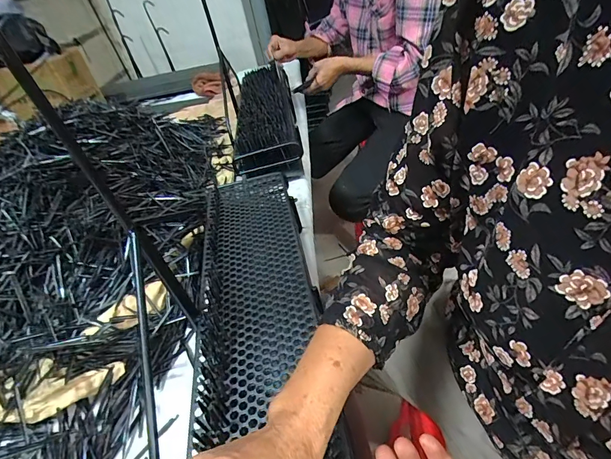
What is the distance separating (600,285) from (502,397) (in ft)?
0.633

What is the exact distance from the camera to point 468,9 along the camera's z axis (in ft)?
0.740

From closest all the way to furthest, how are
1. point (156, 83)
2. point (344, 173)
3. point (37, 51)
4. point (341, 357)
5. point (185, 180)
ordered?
point (341, 357) → point (185, 180) → point (344, 173) → point (37, 51) → point (156, 83)

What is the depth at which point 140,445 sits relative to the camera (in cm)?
42.7

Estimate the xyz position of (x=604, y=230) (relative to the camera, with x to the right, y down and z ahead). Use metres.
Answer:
(0.165, 0.000, 0.203)

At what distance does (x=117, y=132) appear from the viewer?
2.832 ft

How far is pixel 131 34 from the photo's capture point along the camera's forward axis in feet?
6.996

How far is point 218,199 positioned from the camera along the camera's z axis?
2.200 ft

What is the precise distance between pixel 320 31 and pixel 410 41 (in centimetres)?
43.2

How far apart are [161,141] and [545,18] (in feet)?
2.943

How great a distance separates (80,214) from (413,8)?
0.881 meters

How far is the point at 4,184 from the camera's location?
63.5cm

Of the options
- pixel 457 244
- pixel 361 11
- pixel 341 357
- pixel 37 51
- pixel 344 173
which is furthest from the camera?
pixel 37 51

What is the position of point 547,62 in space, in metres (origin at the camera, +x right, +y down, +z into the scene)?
(0.135, -0.093, 0.205)

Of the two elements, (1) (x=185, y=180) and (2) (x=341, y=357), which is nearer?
(2) (x=341, y=357)

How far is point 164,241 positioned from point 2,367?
0.286 metres

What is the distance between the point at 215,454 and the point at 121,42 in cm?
256.9

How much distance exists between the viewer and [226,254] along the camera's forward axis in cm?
53.0

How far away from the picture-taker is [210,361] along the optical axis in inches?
15.40

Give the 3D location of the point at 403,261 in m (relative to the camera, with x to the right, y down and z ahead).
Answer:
(0.090, 0.030, 0.340)

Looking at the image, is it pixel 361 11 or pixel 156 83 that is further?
pixel 156 83

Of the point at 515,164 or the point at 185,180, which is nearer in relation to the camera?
the point at 515,164

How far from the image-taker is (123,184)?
0.745 m
